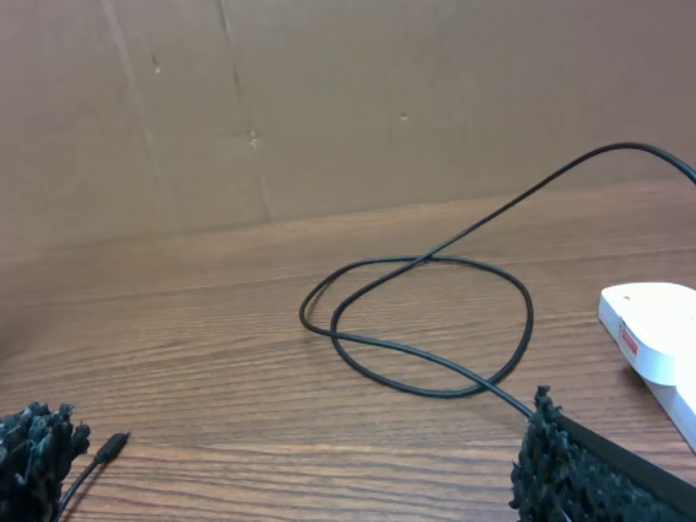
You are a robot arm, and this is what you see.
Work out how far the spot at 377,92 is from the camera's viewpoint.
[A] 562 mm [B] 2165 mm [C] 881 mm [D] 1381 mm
[A] 562 mm
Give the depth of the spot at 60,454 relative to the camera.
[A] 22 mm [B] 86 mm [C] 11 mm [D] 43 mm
[B] 86 mm
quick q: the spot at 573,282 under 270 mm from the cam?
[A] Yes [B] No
[B] No
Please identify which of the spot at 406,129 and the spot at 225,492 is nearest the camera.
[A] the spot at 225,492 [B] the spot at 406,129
[A] the spot at 225,492
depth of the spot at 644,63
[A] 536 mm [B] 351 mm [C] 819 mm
[A] 536 mm
